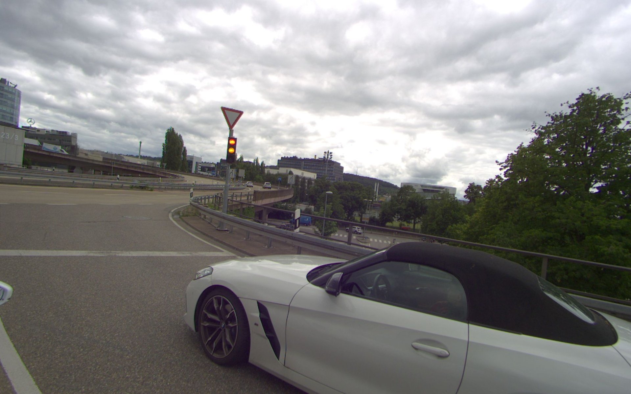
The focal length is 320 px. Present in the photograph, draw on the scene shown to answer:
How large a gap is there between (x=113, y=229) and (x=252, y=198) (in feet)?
99.4

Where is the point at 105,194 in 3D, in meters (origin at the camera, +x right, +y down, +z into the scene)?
(-15.84, -0.83, 24.24)

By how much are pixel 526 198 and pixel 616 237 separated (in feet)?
11.4

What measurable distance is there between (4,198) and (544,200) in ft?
77.5

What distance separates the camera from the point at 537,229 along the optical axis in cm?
1470

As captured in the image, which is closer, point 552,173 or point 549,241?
point 552,173

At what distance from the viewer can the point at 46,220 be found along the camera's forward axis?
9.52m

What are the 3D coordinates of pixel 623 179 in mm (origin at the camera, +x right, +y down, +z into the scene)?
(11947, -999, 12637)

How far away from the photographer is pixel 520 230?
17.0m

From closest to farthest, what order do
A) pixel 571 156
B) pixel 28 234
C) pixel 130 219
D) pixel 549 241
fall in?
pixel 28 234
pixel 130 219
pixel 571 156
pixel 549 241

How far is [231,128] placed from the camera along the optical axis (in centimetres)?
1186

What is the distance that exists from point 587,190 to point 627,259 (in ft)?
16.6

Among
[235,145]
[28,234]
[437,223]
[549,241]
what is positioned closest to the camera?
[28,234]

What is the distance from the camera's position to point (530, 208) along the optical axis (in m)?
14.1

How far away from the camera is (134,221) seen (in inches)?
466

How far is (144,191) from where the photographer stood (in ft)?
111

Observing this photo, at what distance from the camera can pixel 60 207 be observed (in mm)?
13307

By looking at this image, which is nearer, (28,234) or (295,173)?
(28,234)

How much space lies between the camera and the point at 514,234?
16329 millimetres

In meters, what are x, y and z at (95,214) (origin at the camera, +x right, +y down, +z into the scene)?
(-8.53, 0.32, 12.50)

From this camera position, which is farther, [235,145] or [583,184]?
[583,184]

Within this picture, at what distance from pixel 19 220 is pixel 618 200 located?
21119 millimetres

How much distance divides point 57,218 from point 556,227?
63.4 feet
